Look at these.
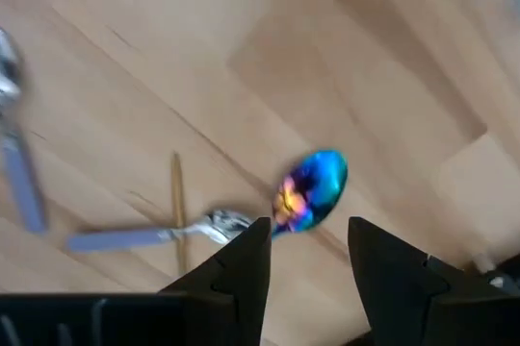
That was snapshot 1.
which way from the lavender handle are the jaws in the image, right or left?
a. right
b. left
a
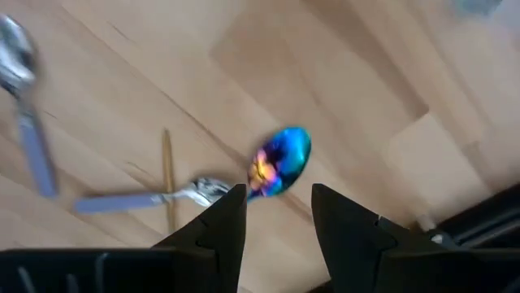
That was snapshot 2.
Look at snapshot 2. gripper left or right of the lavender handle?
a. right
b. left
a
